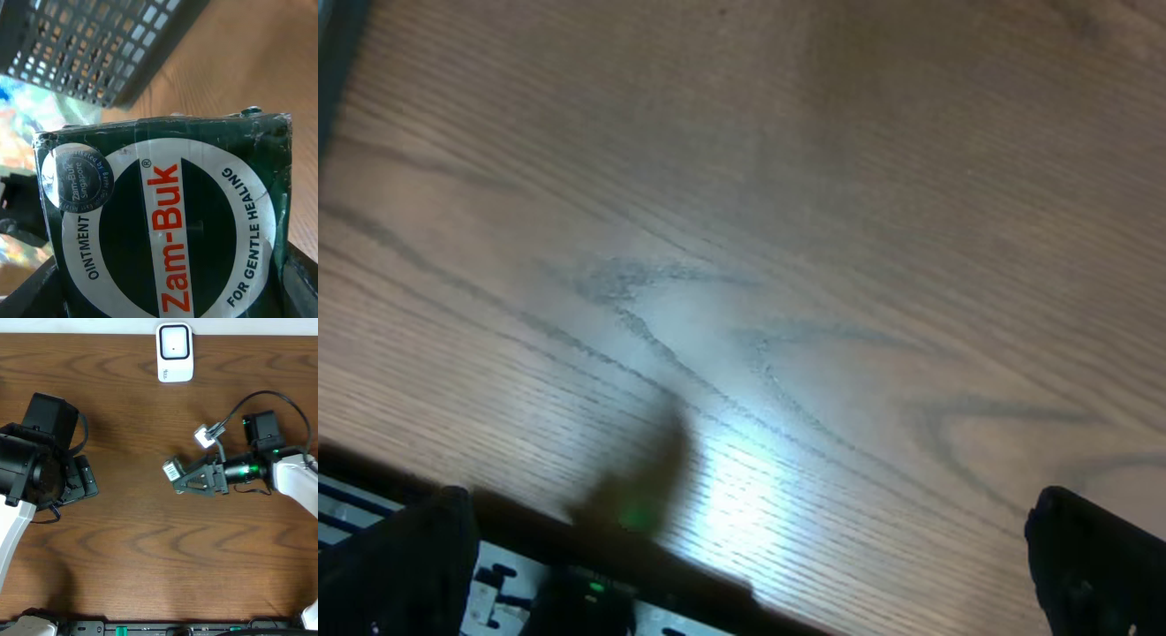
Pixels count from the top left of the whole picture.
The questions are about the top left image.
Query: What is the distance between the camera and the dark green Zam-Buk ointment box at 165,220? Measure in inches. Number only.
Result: 2.8
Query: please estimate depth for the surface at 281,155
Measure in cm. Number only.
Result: 6.7
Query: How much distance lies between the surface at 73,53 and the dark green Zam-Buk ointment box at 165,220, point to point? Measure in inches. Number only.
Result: 19.8
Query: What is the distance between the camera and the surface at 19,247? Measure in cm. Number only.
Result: 138.3
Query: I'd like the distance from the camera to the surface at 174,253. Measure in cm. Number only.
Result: 7.2
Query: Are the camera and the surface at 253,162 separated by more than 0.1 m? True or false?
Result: False.
